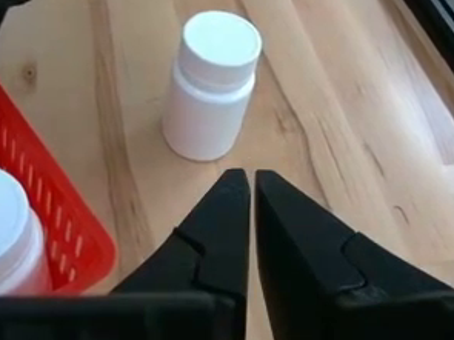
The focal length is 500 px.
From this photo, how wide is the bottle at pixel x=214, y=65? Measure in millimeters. ~37 mm
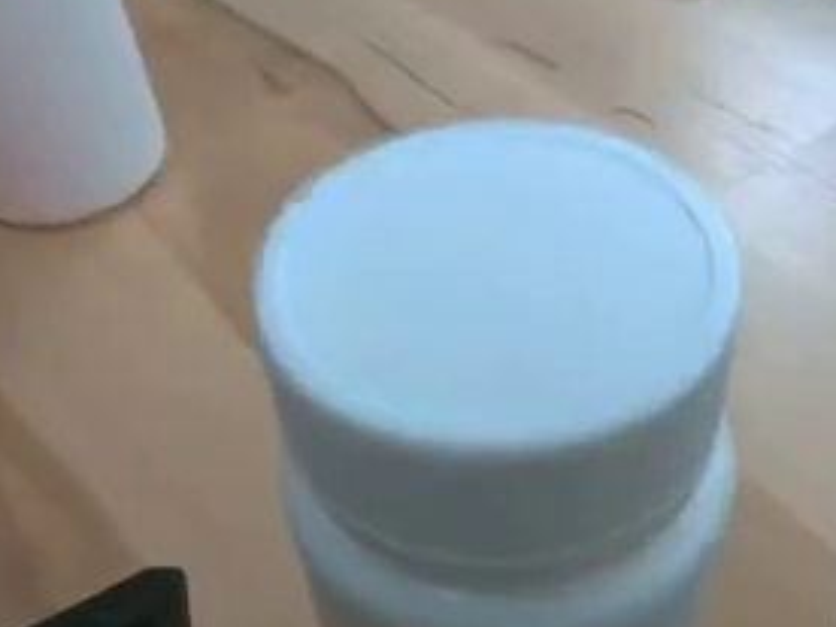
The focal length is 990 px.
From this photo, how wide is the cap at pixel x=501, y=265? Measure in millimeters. ~31 mm
